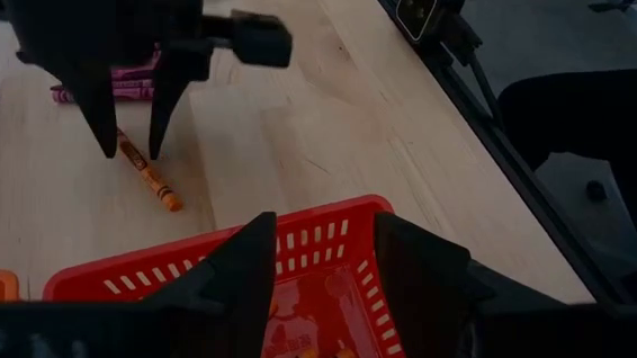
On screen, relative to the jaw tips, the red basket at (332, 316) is lower.
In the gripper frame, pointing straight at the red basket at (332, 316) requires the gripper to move down.
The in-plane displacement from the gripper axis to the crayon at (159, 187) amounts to 10.0 cm to the left and 3.6 cm down.
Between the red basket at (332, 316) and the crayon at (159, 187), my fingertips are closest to the red basket.
